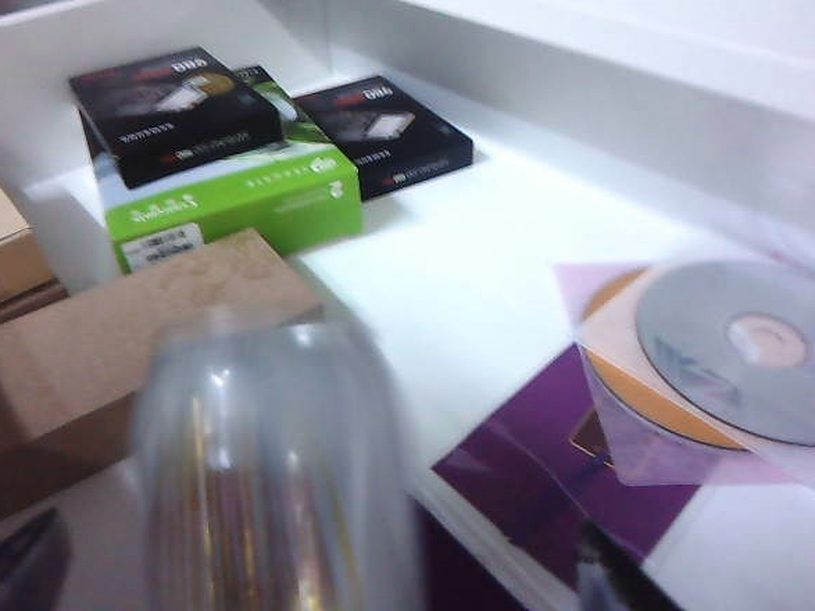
Question: Is the cardboard box seen at (108,363) less than 10 cm away from the gripper tips or not?
Answer: no

Question: How far should the hand move laterally to line up with the disc seen at (739,347)?
Answer: 17.2 cm right

Question: Distance from the jaw tips to the disc seen at (739,347) along the approach axis?
Answer: about 17.4 cm

